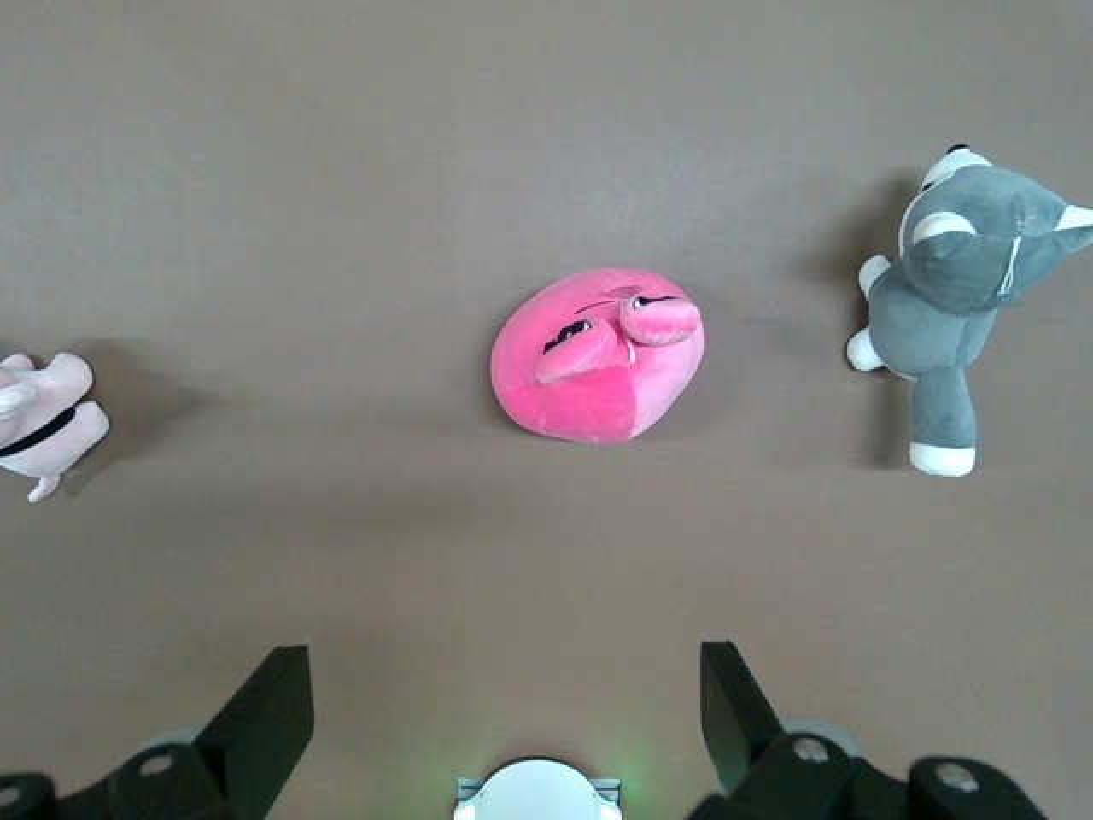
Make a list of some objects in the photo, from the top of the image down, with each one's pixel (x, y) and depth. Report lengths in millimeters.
- gray wolf plush toy: [977, 234], 497 mm
- pink round plush toy: [595, 356], 494 mm
- white plush toy: [45, 427], 599 mm

